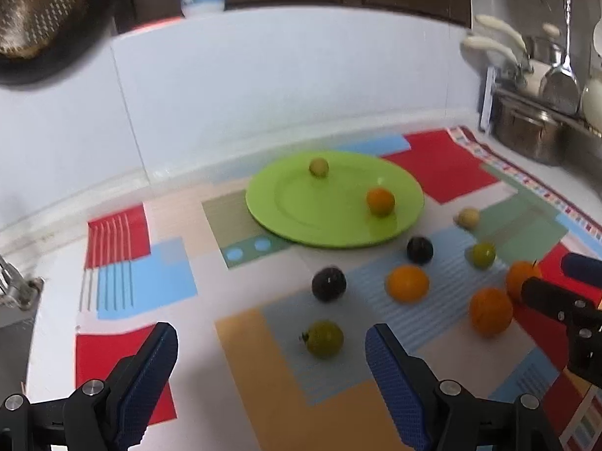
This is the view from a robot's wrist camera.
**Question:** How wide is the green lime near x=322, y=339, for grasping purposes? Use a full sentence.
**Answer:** The true width of the green lime near x=322, y=339 is 2.7 centimetres.

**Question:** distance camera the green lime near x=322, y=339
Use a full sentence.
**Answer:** Relative to the camera, the green lime near x=322, y=339 sits at a depth of 20.2 centimetres.

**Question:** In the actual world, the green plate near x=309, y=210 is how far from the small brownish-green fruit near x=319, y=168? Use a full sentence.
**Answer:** Between the green plate near x=309, y=210 and the small brownish-green fruit near x=319, y=168, the distance is 8.2 centimetres.

